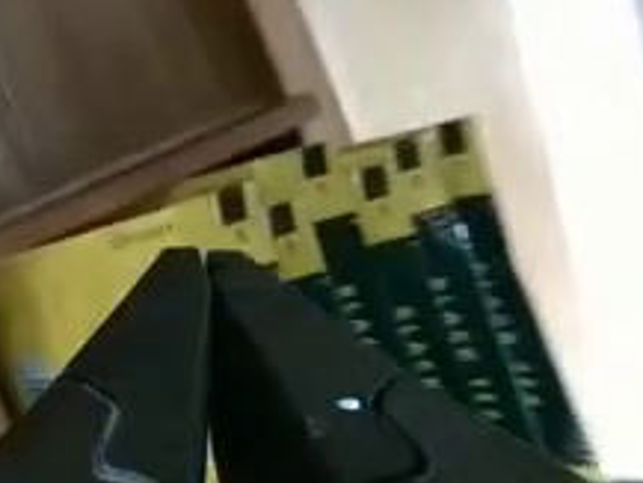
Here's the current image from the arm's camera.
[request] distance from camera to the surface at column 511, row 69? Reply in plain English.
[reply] About 233 mm.
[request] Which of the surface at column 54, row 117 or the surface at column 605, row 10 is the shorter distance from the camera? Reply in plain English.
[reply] The surface at column 54, row 117, by the look of it.
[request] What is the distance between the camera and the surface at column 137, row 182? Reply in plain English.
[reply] Looks like 200 mm.
